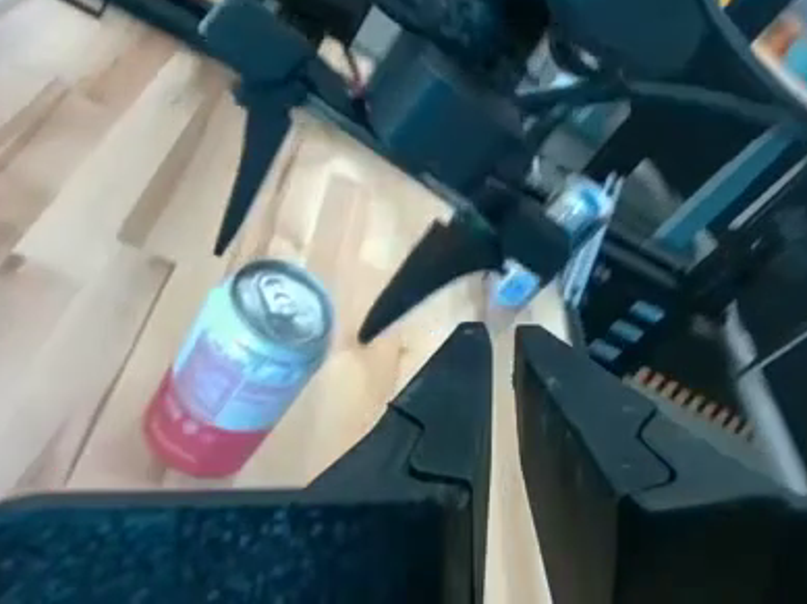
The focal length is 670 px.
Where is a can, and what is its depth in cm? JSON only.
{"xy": [254, 353], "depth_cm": 30.6}
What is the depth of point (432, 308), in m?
0.585
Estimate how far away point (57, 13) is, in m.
0.578
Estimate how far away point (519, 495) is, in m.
0.490
